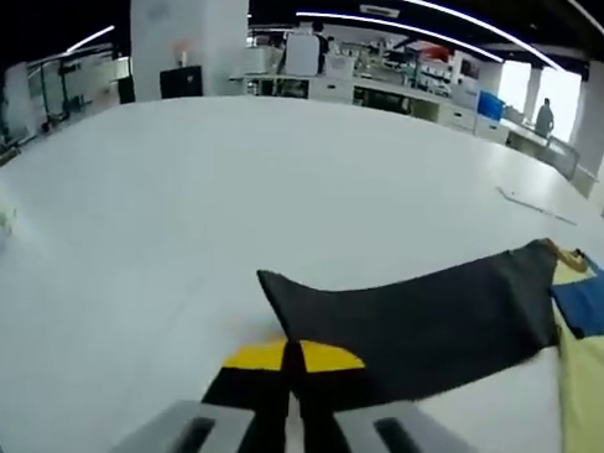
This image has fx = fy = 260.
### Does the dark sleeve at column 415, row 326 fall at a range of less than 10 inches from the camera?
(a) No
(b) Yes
(b)

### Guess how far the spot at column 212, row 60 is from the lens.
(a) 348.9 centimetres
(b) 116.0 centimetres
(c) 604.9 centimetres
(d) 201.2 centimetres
(d)

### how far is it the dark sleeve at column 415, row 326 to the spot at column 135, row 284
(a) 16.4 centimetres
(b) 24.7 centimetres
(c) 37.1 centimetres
(b)

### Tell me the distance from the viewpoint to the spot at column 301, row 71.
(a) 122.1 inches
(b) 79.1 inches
(b)

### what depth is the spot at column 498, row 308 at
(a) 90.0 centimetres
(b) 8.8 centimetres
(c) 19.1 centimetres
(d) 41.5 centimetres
(c)

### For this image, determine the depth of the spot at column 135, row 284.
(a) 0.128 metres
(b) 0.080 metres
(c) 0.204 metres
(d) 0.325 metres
(c)

